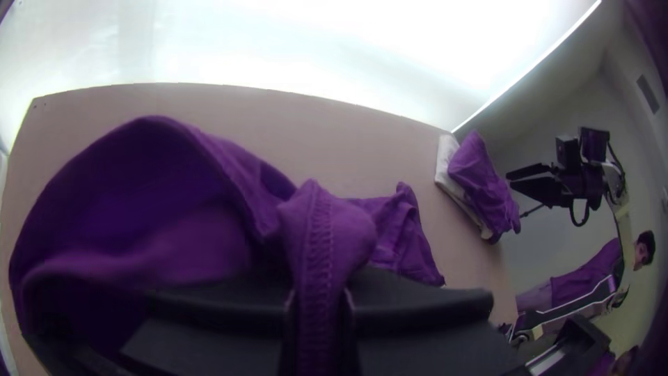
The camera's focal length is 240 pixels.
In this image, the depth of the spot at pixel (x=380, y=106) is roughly seventy-six centimetres.
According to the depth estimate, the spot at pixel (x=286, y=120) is forty-one centimetres from the camera.
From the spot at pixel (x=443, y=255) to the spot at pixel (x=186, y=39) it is seventy centimetres.
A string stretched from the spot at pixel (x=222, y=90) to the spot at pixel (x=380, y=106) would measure fifty-six centimetres.
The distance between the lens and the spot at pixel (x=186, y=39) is thirty-six centimetres.
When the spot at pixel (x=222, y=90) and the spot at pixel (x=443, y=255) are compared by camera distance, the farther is the spot at pixel (x=443, y=255).
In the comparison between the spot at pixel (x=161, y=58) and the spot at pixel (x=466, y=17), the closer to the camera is the spot at pixel (x=161, y=58).
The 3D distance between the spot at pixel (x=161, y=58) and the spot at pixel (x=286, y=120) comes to thirty-two centimetres.
